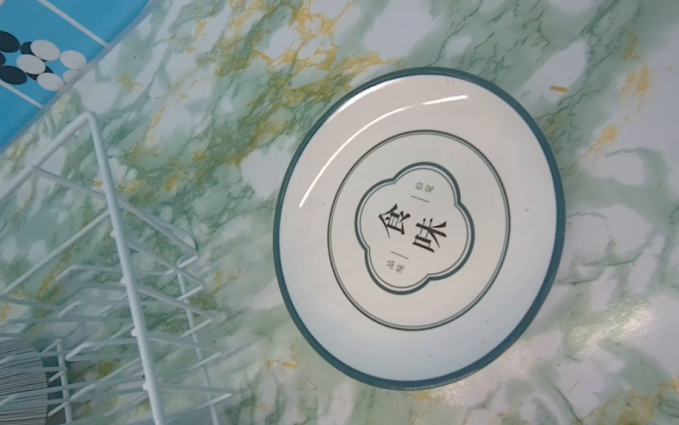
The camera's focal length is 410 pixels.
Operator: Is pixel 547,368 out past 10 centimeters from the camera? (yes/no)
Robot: yes
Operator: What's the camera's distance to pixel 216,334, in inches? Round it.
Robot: approx. 12 inches
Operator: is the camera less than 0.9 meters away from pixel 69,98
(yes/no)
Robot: yes
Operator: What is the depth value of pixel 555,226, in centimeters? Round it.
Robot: approx. 20 centimeters
